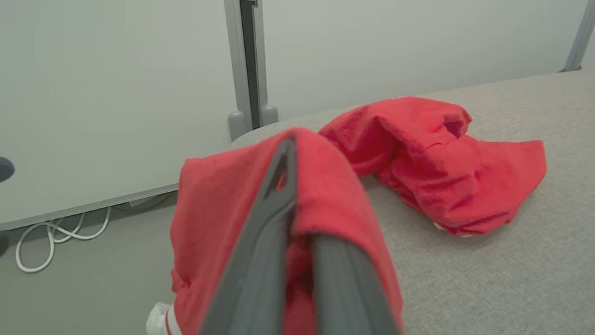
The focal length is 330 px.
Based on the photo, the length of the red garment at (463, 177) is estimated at 16 cm.
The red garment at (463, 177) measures 10 cm across.
